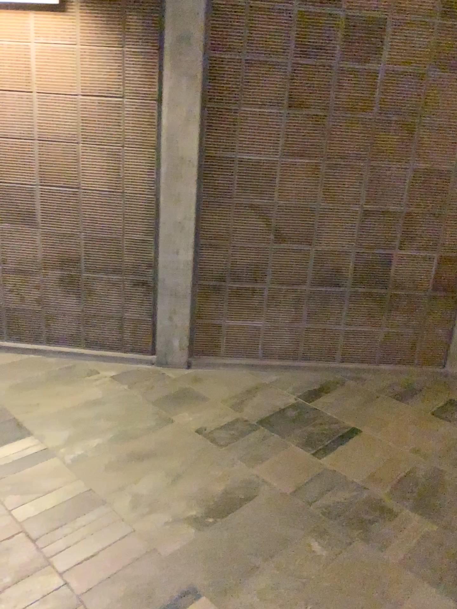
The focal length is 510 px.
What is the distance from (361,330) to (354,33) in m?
1.72

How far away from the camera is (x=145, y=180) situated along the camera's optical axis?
2.92 meters

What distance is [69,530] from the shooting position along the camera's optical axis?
1.84m

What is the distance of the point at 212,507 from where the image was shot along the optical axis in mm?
2014

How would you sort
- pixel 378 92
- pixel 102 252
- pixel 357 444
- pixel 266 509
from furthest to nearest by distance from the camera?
1. pixel 102 252
2. pixel 378 92
3. pixel 357 444
4. pixel 266 509

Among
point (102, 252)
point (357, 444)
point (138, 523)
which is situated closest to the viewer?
point (138, 523)

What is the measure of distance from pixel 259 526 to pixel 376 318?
5.54 feet

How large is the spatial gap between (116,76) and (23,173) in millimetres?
781

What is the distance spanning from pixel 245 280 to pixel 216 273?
18 cm

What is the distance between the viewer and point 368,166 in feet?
9.57

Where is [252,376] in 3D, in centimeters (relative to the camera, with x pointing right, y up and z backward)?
(16, -49, -318)

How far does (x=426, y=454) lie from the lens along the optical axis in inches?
97.8

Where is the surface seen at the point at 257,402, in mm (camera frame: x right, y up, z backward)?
(168, -592, -2877)

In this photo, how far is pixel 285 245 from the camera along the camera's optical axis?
3.04 m

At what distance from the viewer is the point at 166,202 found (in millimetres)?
2906

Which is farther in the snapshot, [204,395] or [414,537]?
[204,395]

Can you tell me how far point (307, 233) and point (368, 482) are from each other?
1.44 m

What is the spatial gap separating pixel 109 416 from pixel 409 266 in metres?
1.97

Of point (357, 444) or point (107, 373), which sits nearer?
point (357, 444)

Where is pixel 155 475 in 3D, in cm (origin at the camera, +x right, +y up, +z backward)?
(-31, -76, -217)

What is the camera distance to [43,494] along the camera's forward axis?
79.2 inches

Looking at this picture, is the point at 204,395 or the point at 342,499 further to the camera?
the point at 204,395

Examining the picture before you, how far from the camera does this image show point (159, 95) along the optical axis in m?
2.76
